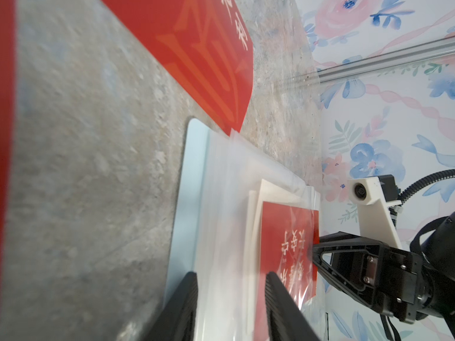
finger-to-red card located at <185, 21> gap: 11.7cm
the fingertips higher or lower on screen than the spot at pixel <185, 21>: lower
